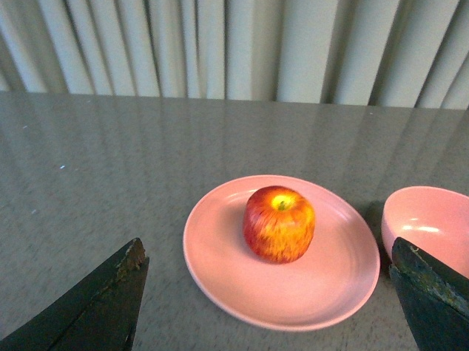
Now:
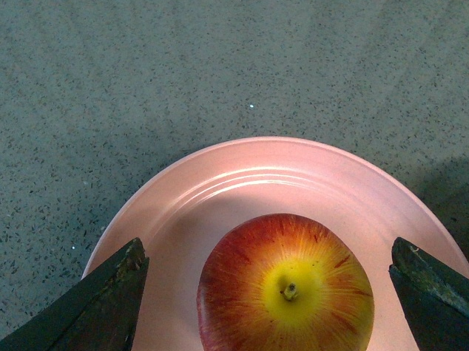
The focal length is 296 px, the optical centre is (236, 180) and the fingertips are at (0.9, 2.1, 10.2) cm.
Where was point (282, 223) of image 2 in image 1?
[279, 187]
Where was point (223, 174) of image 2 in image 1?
[251, 188]
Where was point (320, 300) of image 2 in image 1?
[293, 206]
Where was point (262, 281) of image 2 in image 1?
[272, 200]
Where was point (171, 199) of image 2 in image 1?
[225, 196]
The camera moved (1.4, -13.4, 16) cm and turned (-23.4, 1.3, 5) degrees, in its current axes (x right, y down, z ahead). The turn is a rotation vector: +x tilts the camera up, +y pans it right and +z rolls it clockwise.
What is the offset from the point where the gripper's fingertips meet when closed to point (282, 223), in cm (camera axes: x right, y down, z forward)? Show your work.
In image 1: (279, 187)
Lens distortion: small
Corrected for the turn = (279, 187) rotated by (23.4, -1.3, -5) degrees = (270, 57)
Shift in y = 57 - 223 = -166 px
Pixels from centre = 57 - 180 = -123 px
Depth = (focal length * move down - pixels from centre * move ahead) / shift = (296 * (-13.4) - (-123) * 16) / (-166) = (-3966.4 - (-1968)) / (-166) = -1998.4 / (-166) = 12.0 cm
Right of the camera = (x - centre x) * depth / focal length = (282 - 236) * 12.0 / 296 = 1.9 cm
Down from the camera = (y - centre y) * depth / focal length = (223 - 180) * 12.0 / 296 = 1.7 cm
Offset = (right, down, depth) - fingertips = (1.9, 1.7, 12.0) - (0.9, 2.1, 10.2) = (1.0, -0.4, 1.8) cm
Is that point where the fingertips would close? no
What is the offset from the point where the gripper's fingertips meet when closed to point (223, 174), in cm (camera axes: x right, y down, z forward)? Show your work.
In image 1: (251, 188)
Lens distortion: small
Corrected for the turn = (251, 188) rotated by (23.4, -1.3, -5) degrees = (240, 60)
Shift in y = 60 - 174 = -114 px
Pixels from centre = 60 - 180 = -120 px
Depth = (focal length * move down - pixels from centre * move ahead) / shift = (296 * (-13.4) - (-120) * 16) / (-114) = (-3966.4 - (-1920)) / (-114) = -2046.4 / (-114) = 18.0 cm
Right of the camera = (x - centre x) * depth / focal length = (223 - 236) * 18.0 / 296 = -0.8 cm
Down from the camera = (y - centre y) * depth / focal length = (174 - 180) * 18.0 / 296 = -0.4 cm
Offset = (right, down, depth) - fingertips = (-0.8, -0.4, 18.0) - (0.9, 2.1, 10.2) = (-1.7, -2.5, 7.8) cm
Is that point where the fingertips would close? no
